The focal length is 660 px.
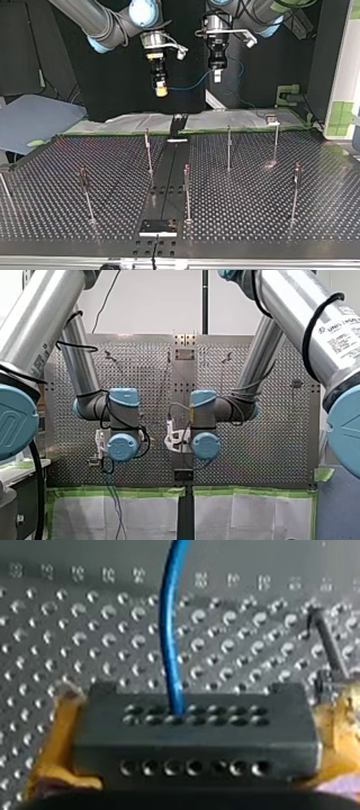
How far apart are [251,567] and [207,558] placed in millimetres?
30

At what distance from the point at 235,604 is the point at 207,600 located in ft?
0.065

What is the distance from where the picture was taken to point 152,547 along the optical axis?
0.422 m

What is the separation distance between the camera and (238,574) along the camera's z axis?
44.3 cm

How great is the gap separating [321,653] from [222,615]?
0.076 metres

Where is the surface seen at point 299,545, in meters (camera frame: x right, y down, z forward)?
(0.078, -0.085, 0.433)

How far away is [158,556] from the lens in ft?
1.391

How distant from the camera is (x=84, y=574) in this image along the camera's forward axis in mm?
432

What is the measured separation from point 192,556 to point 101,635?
8.0cm

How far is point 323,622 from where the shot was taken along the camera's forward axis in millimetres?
451

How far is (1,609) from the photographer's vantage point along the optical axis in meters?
0.446

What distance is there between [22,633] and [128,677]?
77mm

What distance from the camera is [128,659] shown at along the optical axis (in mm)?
453

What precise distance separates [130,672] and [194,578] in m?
0.078

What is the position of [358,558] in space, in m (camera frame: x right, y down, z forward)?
(0.118, -0.077, 0.435)

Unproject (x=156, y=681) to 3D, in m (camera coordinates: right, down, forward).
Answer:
(-0.016, 0.005, 0.460)

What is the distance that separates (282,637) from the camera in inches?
18.23

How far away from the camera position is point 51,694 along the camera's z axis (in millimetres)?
468
